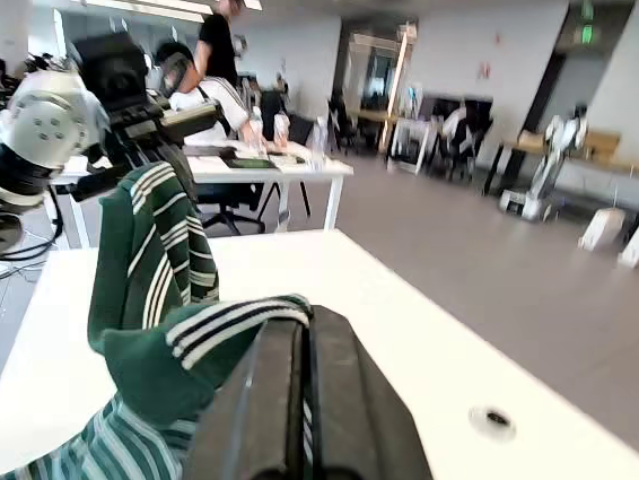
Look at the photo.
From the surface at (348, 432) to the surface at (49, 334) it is 61 cm.
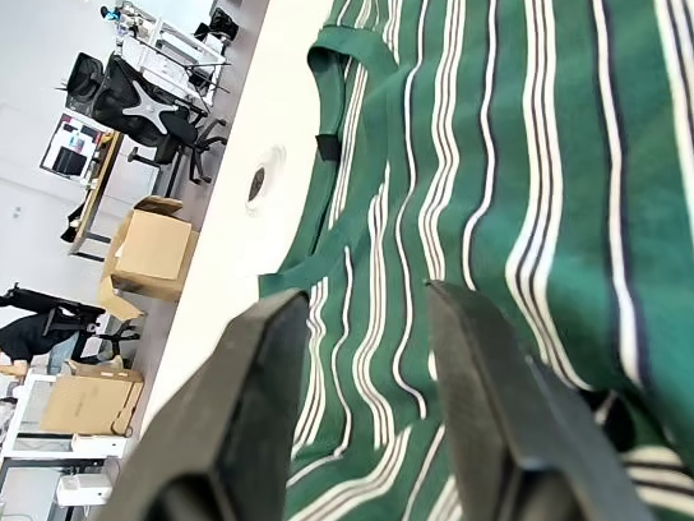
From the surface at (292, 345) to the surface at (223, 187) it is 40 cm.
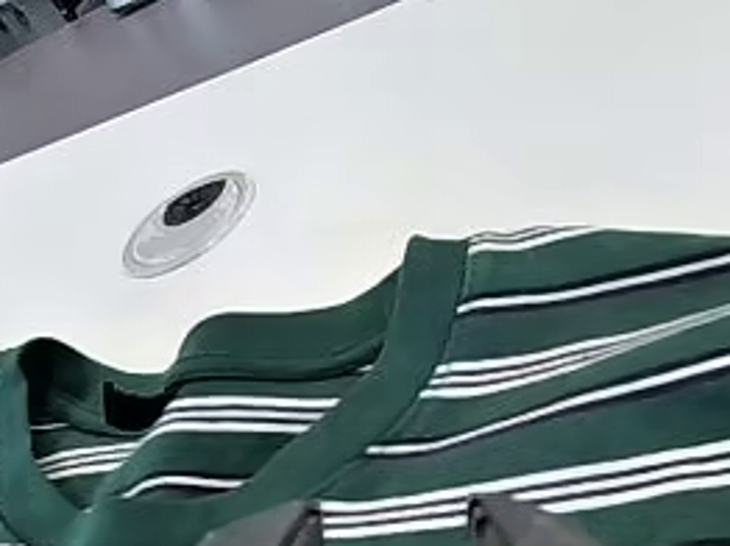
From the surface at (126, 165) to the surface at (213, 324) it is 20 cm.
